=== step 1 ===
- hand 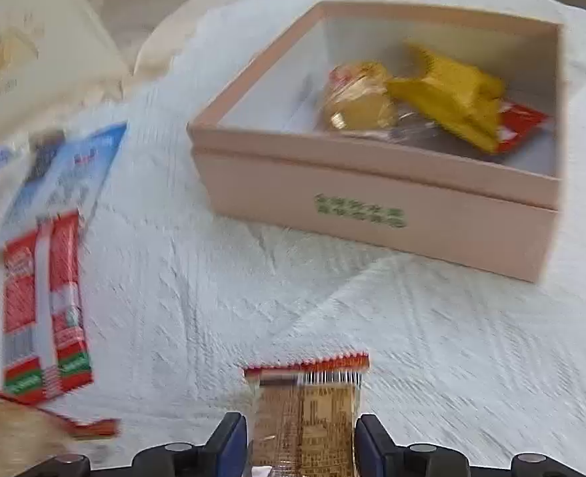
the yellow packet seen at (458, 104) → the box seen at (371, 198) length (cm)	10.9
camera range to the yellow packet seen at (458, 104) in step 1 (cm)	30.3
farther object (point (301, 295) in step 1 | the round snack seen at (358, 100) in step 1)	round snack seen at (358, 100) in step 1
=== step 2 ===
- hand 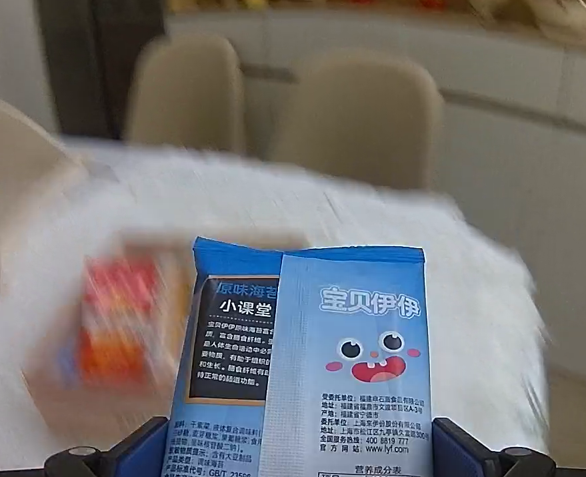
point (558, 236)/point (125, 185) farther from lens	point (558, 236)
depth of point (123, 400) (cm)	32.0
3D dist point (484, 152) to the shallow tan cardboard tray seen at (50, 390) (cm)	118.4
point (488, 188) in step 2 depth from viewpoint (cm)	127.0
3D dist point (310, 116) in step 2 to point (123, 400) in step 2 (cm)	92.4
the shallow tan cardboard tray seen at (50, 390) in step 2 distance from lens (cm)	32.9
